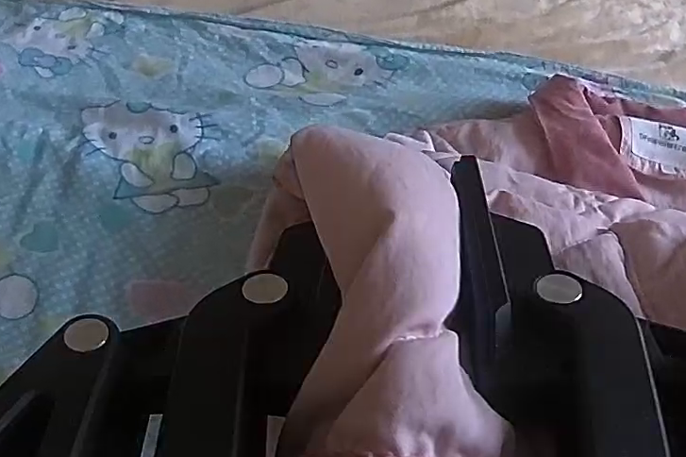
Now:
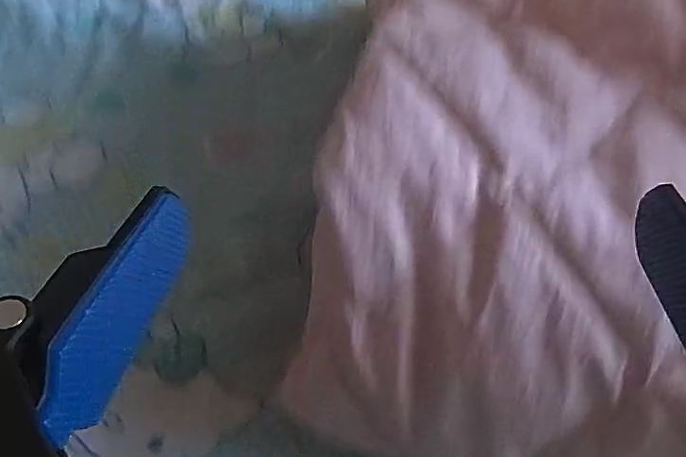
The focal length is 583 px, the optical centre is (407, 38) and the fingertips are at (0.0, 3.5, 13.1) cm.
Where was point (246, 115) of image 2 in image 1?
[167, 269]
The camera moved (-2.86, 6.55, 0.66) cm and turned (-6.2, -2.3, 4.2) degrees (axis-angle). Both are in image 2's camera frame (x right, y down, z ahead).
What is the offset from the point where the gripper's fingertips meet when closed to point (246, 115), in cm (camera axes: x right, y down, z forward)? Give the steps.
Match in image 1: (167, 269)
Lens distortion: too large to triangulate
Depth ≈ 29.9 cm
Right of the camera ≈ -8.5 cm
Down from the camera ≈ 4.1 cm
From the fingertips = (right, down, depth) - fingertips = (-8.5, 4.1, 29.9) - (0.0, 3.5, 13.1) = (-8.5, 0.6, 16.8) cm
Between the fingers? no
